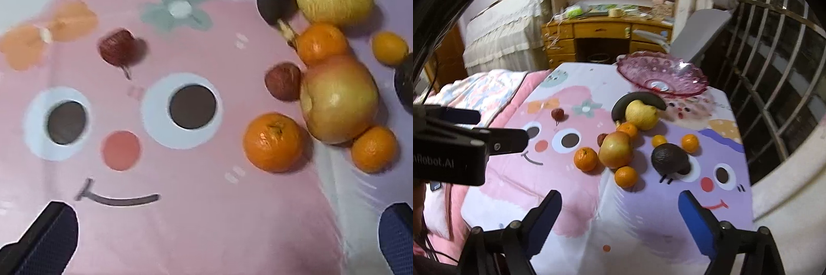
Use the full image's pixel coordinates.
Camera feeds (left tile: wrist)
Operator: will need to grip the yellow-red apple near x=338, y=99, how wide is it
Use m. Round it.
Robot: 0.06 meters.
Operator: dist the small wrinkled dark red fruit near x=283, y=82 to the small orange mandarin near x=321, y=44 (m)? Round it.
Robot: 0.05 meters.
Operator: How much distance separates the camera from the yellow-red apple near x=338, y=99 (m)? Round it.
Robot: 0.25 meters.
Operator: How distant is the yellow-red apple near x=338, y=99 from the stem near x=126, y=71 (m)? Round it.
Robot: 0.18 meters.
